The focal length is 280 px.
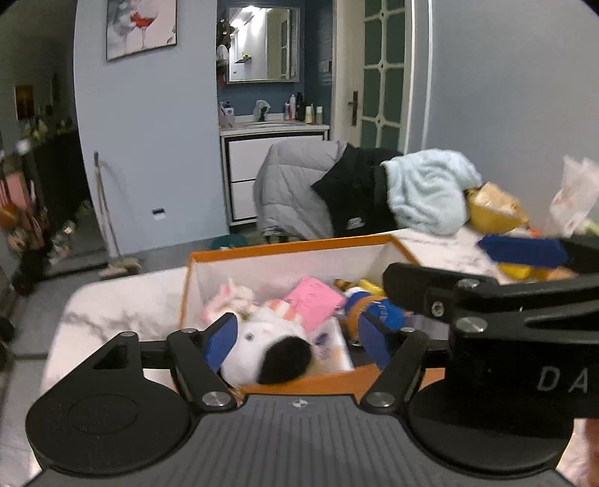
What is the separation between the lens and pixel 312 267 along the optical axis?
0.404 meters

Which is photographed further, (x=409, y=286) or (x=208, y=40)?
(x=208, y=40)

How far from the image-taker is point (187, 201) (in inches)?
67.97

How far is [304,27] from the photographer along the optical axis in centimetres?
181.1

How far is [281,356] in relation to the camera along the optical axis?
20.2cm

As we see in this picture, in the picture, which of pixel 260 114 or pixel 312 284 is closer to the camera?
pixel 312 284

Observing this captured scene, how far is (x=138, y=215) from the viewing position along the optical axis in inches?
63.85

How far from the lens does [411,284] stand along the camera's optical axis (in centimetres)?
11.1

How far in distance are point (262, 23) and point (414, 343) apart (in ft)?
8.140

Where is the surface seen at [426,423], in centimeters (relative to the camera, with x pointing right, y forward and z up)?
(2.8, 4.8, -3.8)

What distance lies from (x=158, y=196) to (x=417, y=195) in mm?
1555

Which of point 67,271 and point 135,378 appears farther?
point 67,271

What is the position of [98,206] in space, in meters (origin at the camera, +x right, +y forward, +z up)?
(-1.280, 1.431, 0.277)

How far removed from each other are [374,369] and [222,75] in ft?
7.138

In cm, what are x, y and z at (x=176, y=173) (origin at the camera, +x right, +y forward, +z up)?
(-77.5, 160.2, 48.8)

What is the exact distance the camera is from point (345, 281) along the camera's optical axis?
0.399 meters

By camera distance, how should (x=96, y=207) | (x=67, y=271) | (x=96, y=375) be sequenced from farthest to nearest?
(x=67, y=271), (x=96, y=207), (x=96, y=375)

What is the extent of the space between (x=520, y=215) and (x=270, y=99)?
206.7cm

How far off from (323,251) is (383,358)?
29.6 centimetres

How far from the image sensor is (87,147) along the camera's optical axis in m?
1.256

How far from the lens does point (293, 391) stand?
0.198 metres

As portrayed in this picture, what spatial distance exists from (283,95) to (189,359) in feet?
7.928

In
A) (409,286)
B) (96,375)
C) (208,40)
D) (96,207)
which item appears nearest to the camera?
(96,375)
